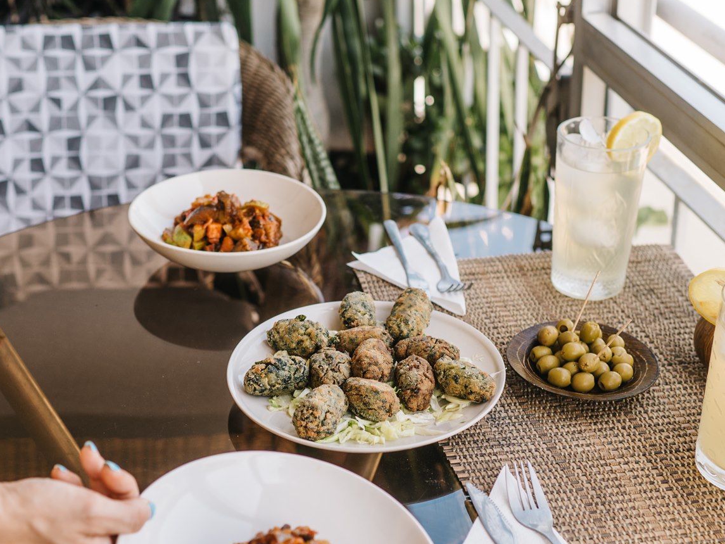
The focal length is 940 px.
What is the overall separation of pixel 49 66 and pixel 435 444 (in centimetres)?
135

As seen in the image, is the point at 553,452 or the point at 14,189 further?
the point at 14,189

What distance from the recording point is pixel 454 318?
1.12 metres

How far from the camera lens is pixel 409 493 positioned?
89cm

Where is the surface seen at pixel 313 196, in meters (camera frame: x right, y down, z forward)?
(-0.07, -0.11, 1.38)

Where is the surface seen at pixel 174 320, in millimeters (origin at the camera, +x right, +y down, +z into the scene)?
(-242, 63, 1193)

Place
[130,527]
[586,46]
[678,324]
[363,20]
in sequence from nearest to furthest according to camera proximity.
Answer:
[130,527] → [678,324] → [586,46] → [363,20]

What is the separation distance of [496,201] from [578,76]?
0.77m

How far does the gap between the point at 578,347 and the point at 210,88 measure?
1.20 metres

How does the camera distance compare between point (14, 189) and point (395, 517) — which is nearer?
point (395, 517)

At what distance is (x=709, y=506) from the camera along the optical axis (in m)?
0.87

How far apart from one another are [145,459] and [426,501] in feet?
0.93

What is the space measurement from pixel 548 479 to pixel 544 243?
1.82ft

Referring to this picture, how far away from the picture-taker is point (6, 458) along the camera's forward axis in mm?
941

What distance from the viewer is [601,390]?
1000 millimetres

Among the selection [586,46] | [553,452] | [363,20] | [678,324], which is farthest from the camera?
[363,20]

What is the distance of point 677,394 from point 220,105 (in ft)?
4.10

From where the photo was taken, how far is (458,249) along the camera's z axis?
135 centimetres

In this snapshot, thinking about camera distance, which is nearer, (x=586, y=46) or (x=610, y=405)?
(x=610, y=405)

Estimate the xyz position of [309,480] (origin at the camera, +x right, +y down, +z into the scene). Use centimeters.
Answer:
(-5, 18, 81)

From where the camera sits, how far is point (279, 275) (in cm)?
130

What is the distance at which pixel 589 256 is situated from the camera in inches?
47.6

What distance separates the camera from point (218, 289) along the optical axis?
1.27 metres
